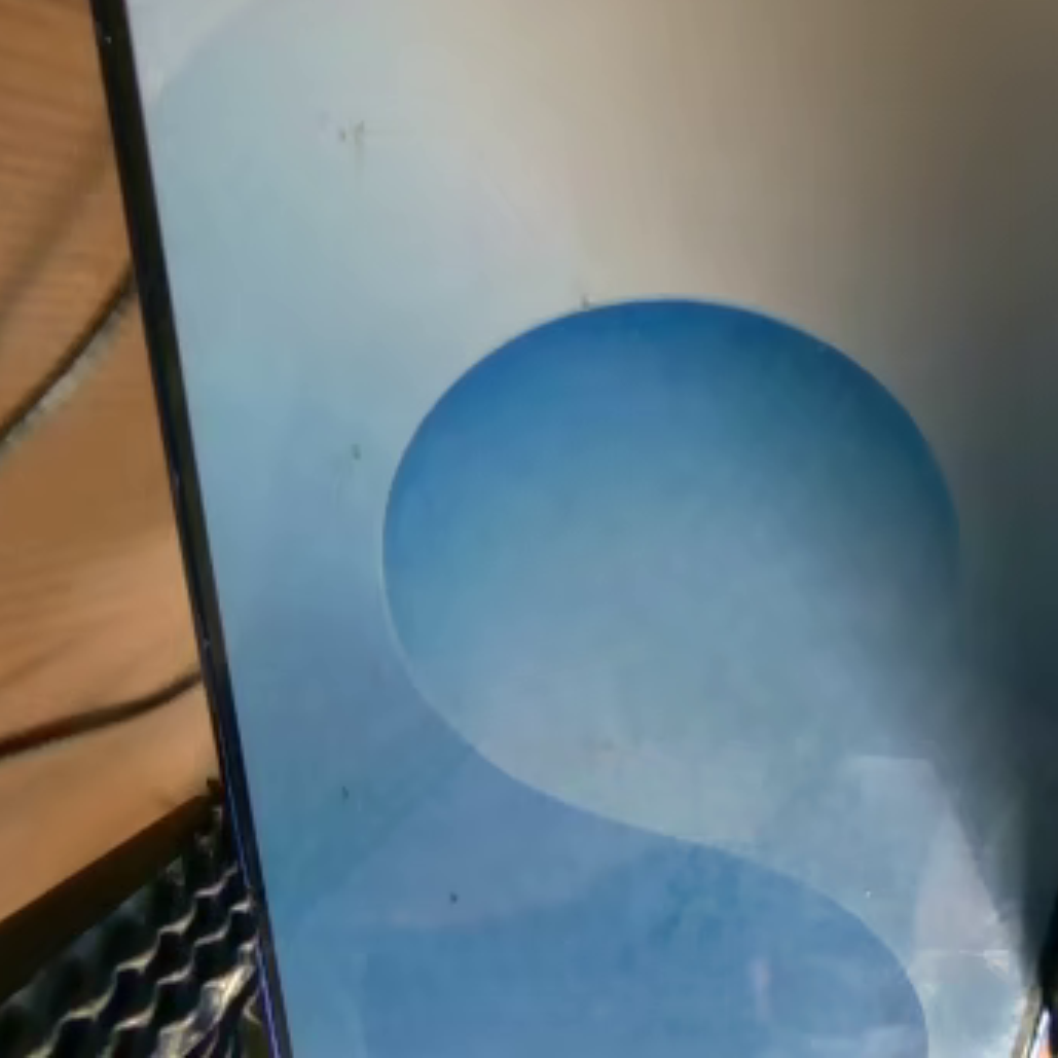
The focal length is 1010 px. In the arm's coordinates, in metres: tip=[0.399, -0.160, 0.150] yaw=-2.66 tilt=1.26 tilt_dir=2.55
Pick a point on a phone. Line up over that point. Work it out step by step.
Phone: at (701, 266)
Where the gripper would land: (660, 858)
Offset right in the picture ≈ 0.040 m
Offset up in the picture ≈ 0.031 m
Picture right, in the arm's axes = (cos(yaw), sin(yaw)) = (cos(-2.66), sin(-2.66)) = (-0.886, -0.463)
Picture up, in the arm's axes = (-sin(yaw), cos(yaw)) = (0.463, -0.886)
Move = offset right * picture right + offset up * picture up = 0.040 * (-0.886, -0.463) + 0.031 * (0.463, -0.886) = (-0.021, -0.046) m
New position = tip + move = (0.399, -0.160) + (-0.021, -0.046) = (0.378, -0.206) m
Distance to move = sqrt((-0.021)^2 + (-0.046)^2) = 0.051 m
Lined up already (within 0.02 m)? 0.051 >= 0.02, so no
